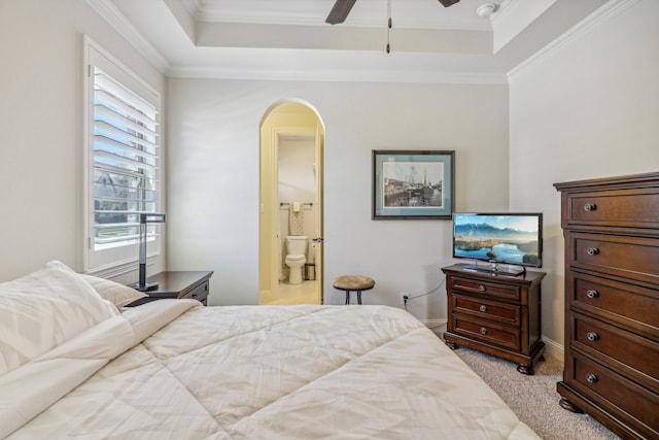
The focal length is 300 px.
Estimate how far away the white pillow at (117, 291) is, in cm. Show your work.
Edges: (81, 275), (137, 299)
True size ≈ 31.5 cm
Apparent size = √((137 − 81)² + (299 − 275)²) = 61 px
Depth = focal length × true size / apparent size = 300 × 31.5 / 61 = 154.9 cm
